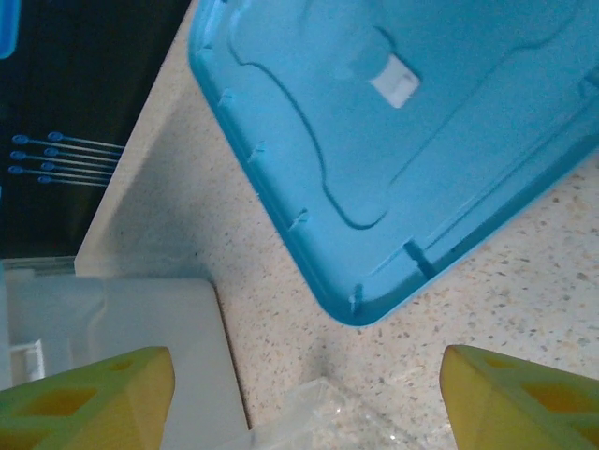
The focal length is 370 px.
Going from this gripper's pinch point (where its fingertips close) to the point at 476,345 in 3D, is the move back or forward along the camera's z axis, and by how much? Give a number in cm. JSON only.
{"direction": "forward", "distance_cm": 8.4}

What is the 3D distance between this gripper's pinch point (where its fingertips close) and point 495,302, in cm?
11.9

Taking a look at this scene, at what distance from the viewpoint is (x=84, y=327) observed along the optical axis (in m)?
0.240

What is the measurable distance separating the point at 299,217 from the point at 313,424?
147 mm

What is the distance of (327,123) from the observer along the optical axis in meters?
0.242

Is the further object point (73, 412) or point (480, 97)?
point (480, 97)

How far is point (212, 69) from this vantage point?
350 mm

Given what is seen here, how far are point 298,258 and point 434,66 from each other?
0.458ft

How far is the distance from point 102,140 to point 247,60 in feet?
1.179

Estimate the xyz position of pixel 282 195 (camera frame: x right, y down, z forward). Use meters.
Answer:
(-0.014, -0.025, 0.278)

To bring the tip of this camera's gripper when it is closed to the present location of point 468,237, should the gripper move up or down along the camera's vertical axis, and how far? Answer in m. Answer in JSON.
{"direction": "up", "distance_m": 0.030}

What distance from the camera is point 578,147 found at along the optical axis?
14.2cm

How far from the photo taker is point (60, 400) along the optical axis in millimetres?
71

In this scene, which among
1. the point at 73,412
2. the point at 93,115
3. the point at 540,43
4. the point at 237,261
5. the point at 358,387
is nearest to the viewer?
the point at 73,412

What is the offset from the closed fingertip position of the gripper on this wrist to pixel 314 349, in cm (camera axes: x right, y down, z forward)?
(0.8, 5.0, 16.6)

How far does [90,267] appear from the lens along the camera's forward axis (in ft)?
2.342

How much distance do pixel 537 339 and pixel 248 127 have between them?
25.0cm

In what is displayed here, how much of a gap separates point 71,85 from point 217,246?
30.8 centimetres

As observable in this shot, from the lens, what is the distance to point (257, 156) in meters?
0.298

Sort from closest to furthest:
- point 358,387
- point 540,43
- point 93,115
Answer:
point 540,43 → point 358,387 → point 93,115

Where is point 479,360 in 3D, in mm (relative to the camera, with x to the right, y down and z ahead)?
(39, 28, 79)

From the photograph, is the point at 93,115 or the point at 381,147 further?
the point at 93,115

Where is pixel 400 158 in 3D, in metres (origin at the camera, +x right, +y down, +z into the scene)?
(0.055, -0.039, 0.202)

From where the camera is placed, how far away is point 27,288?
0.223 meters

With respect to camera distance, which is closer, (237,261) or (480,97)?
(480,97)

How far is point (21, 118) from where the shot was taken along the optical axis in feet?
1.574

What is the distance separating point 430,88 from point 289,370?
21.6cm
